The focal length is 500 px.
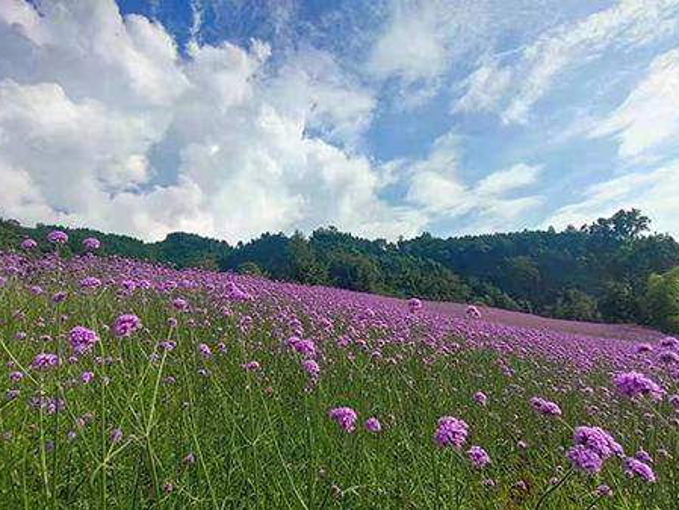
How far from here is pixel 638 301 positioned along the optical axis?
34609 mm

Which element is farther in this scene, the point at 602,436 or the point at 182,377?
the point at 182,377

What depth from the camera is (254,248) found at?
198 ft

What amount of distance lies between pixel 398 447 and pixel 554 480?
1003 millimetres

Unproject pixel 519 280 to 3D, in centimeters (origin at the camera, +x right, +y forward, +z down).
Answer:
(2006, 5457, 288)

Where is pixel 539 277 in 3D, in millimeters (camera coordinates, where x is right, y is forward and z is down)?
(22559, 55234, 2582)

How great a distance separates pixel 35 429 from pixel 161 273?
19.6 ft

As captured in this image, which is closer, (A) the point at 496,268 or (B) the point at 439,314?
(B) the point at 439,314

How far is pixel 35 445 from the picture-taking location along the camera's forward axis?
10.2ft

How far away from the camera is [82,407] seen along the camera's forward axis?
340cm

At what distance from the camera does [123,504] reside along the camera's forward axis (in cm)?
232

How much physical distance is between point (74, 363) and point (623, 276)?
54084 mm

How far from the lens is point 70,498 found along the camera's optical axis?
208 centimetres

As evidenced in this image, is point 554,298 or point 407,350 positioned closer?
point 407,350

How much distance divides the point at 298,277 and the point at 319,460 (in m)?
22.4

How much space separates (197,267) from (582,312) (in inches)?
1463

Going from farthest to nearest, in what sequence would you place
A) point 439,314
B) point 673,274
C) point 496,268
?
point 496,268 → point 673,274 → point 439,314

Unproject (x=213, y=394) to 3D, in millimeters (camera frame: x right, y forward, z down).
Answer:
(-869, 3508, 968)

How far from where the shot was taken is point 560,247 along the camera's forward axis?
63695mm

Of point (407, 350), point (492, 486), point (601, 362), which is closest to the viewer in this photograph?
point (492, 486)

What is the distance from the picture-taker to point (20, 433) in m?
2.86

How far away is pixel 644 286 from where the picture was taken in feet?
133

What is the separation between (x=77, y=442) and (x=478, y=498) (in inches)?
100
